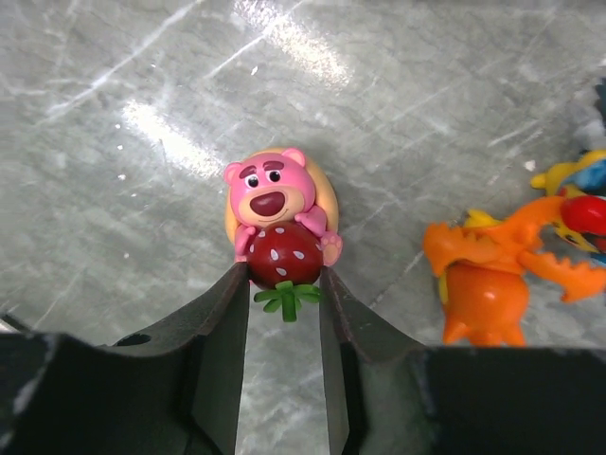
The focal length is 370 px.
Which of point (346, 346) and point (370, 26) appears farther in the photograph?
point (370, 26)

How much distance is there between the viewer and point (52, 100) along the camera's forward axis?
19.0cm

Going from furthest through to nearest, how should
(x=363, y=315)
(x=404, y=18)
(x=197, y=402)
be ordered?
(x=404, y=18), (x=363, y=315), (x=197, y=402)

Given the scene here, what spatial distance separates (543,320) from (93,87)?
0.882 ft

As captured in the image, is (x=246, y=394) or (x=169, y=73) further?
(x=246, y=394)

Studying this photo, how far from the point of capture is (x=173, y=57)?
180 mm

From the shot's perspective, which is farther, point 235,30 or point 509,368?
point 235,30

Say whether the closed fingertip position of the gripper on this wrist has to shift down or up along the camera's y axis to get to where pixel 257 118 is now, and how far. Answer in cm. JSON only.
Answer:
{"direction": "up", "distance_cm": 7.3}

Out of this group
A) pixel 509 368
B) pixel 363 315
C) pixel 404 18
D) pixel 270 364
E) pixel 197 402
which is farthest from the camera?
pixel 270 364

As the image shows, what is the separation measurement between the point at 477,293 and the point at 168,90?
0.579 feet

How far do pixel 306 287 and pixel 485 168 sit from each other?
0.11m

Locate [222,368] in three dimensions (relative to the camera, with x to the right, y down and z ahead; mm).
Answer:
(-18, 32, 85)

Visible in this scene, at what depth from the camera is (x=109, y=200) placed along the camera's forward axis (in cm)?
20.1

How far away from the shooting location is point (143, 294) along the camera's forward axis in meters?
0.21

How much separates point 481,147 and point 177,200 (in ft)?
0.52

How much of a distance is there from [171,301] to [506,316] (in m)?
0.17

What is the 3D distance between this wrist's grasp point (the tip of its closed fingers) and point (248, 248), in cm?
2.0

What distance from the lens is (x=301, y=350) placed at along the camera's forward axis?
216mm

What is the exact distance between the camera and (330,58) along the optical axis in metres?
0.18

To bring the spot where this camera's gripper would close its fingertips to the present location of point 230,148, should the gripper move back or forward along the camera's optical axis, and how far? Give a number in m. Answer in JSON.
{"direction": "forward", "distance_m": 0.040}

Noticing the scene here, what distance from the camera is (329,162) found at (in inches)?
7.40

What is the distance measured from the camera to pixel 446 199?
189 mm

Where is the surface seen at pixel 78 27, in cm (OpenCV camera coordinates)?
(-11.0, -9.9, 18.0)

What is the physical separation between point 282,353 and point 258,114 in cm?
13.4

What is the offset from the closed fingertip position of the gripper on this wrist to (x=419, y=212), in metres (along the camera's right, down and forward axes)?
(0.067, -0.026, 0.042)

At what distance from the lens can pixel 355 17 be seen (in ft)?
0.56

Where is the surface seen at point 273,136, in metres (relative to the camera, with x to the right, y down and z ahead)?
(-0.014, -0.047, 0.187)
